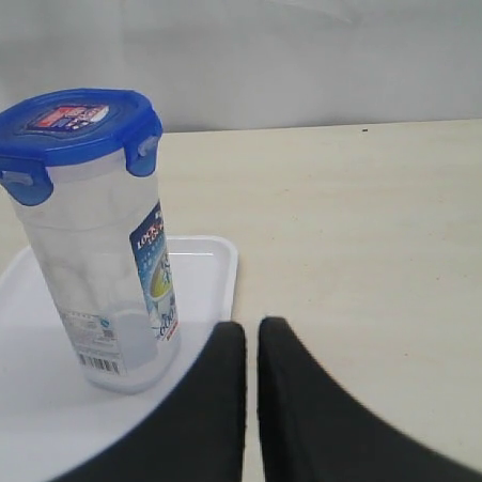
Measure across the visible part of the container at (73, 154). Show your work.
Actual size ≈ 18.4 cm
Edge pixels: (47, 94), (173, 355)
Size in the image = √((173 − 47)² + (355 − 94)²) = 290 px
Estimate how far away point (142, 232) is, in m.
0.290
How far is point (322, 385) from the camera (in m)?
0.085
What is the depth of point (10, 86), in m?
0.699
